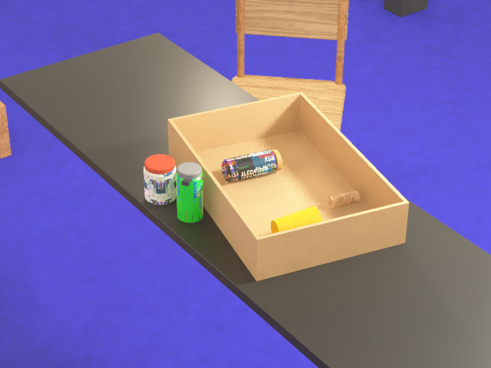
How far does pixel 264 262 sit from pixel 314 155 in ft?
1.89

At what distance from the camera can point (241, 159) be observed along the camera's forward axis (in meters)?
3.09

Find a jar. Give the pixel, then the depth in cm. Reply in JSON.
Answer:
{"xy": [189, 192], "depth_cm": 289.9}

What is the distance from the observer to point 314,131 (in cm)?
324.4

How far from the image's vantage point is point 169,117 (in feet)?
11.16

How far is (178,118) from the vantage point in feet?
10.36

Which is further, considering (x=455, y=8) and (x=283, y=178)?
(x=455, y=8)

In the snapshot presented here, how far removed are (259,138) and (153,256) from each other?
116.3 cm

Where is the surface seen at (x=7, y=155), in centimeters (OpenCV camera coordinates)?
(-99.4, -12.0, 489.4)

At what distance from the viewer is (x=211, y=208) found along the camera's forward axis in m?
2.96

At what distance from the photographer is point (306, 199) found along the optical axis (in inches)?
119.86

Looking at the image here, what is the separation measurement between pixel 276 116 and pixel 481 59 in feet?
8.71

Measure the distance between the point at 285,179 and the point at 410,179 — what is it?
5.726ft

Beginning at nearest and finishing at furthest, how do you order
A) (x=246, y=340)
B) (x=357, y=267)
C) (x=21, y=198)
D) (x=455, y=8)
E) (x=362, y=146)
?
(x=357, y=267) < (x=246, y=340) < (x=21, y=198) < (x=362, y=146) < (x=455, y=8)

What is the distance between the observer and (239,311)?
13.329 feet

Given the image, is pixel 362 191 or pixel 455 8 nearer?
pixel 362 191

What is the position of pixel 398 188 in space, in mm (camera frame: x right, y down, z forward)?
(616, 20, 4720)

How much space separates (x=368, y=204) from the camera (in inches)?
118.83
